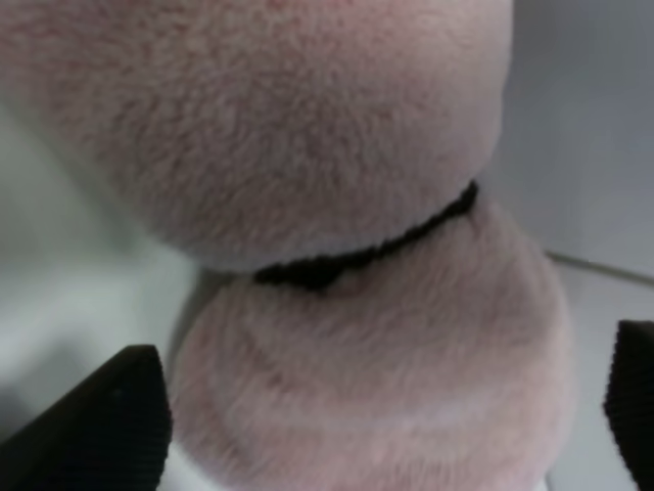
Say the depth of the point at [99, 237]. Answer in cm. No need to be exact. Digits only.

16

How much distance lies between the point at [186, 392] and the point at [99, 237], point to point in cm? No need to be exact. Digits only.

5

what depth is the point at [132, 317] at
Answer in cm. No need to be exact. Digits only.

17

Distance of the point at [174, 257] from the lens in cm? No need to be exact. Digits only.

18

